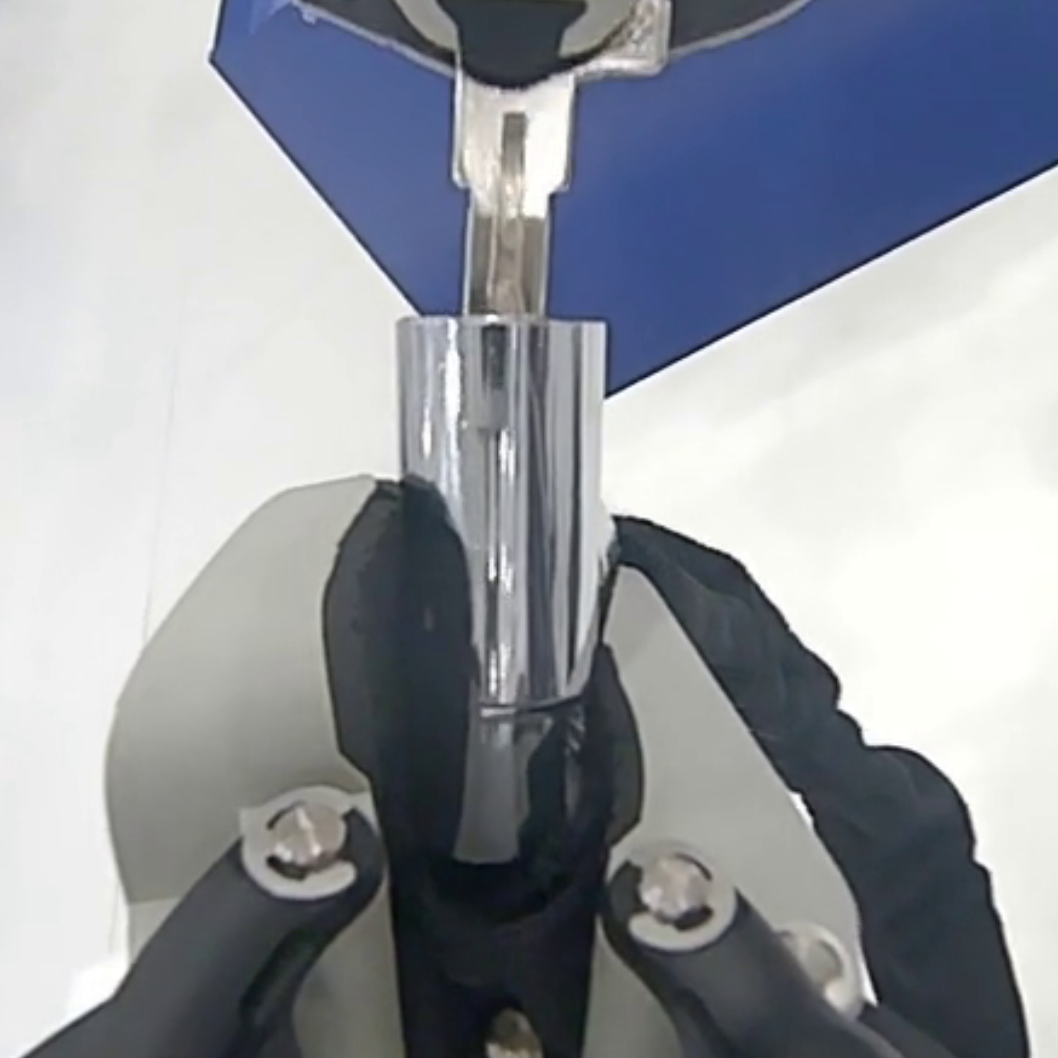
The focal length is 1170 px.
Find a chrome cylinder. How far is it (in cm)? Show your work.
Pixel: (504, 403)
Endpoints: (500, 314), (513, 852)
Size in pixels = sqrt((513 - 500)^2 + (852 - 314)^2) = 538 px
Real size: about 5.0 cm
Distance = focal length * real size / size in pixels = 1170 * 5.0 / 538 = 10.9 cm
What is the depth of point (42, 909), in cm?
155.7
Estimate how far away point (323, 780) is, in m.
0.093
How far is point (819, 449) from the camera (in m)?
0.493
